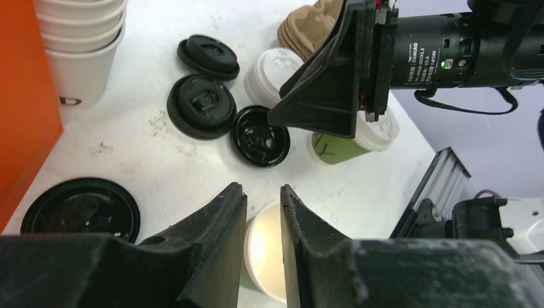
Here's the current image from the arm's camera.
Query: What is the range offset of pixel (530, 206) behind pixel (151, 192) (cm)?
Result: 5.6 cm
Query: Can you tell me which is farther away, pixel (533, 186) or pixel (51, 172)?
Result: pixel (533, 186)
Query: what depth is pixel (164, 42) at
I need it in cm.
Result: 38.7 cm
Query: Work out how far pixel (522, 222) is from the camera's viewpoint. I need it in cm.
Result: 36.2 cm
